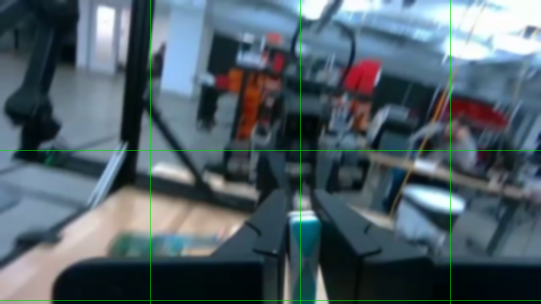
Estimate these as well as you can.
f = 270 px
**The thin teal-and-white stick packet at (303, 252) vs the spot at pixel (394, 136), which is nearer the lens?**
thin teal-and-white stick packet at (303, 252)

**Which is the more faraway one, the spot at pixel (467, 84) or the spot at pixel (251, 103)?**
spot at pixel (467, 84)

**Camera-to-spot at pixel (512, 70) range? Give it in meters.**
3.84

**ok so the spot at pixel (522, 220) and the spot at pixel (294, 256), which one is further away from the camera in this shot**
spot at pixel (522, 220)

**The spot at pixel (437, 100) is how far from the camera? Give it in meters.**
4.11

